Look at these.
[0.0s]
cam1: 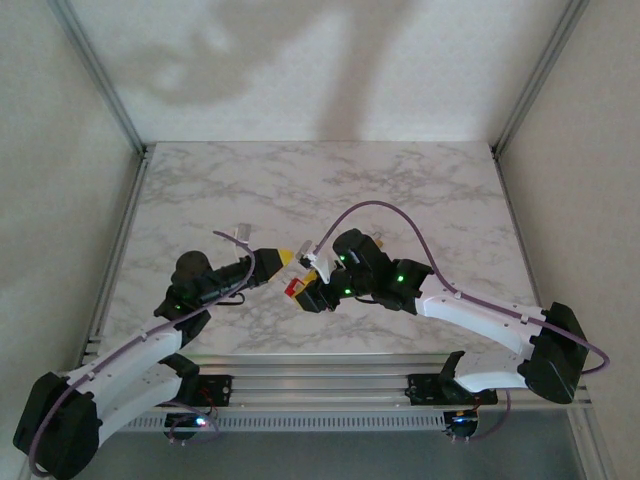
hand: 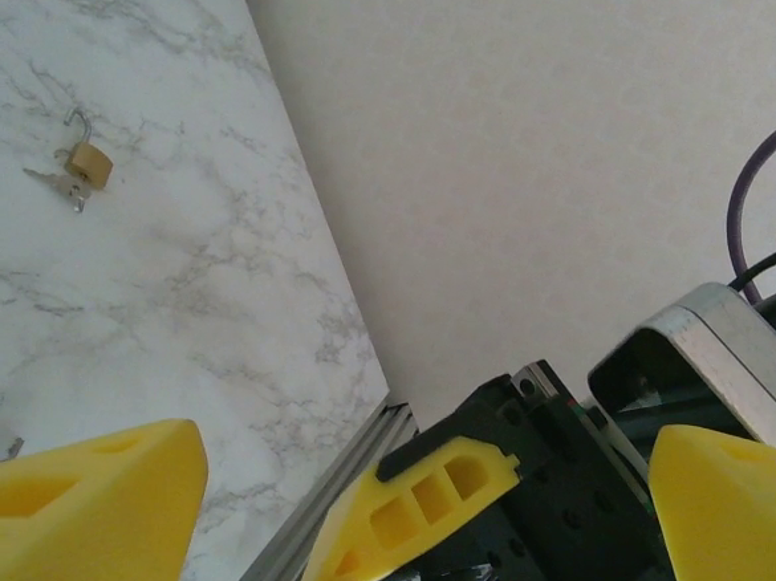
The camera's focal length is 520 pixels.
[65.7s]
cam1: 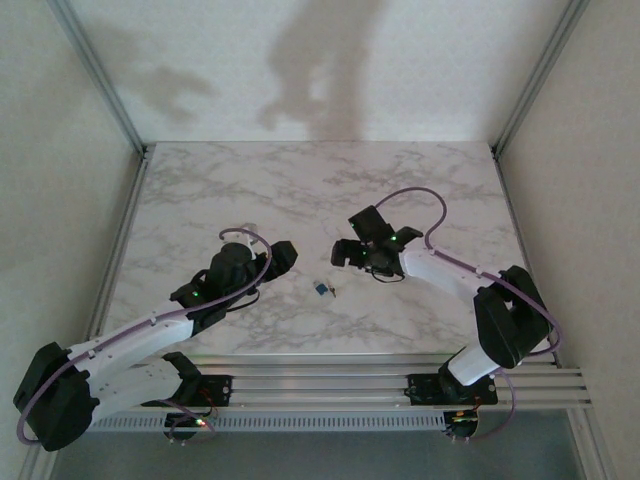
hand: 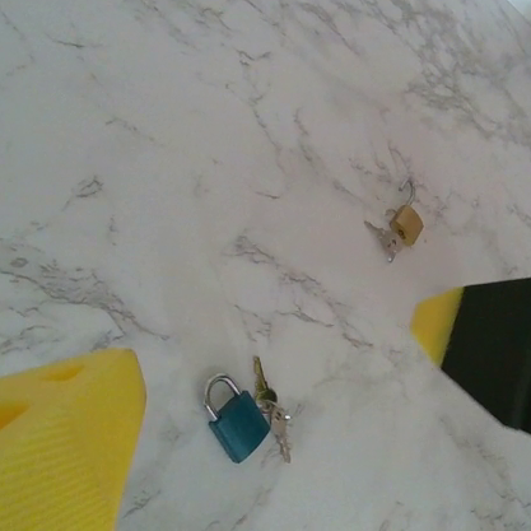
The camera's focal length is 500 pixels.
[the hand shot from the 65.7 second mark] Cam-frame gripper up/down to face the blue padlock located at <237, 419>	Down.
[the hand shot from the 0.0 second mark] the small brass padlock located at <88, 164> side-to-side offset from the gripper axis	Left by 23 cm.
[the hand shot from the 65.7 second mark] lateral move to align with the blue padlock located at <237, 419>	Left by 5 cm.
